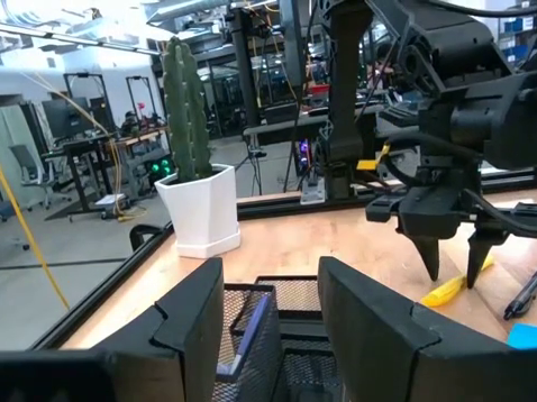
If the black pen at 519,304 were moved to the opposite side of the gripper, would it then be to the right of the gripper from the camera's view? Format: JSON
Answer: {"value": "no"}
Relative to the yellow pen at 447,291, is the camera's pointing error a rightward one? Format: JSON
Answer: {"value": "no"}
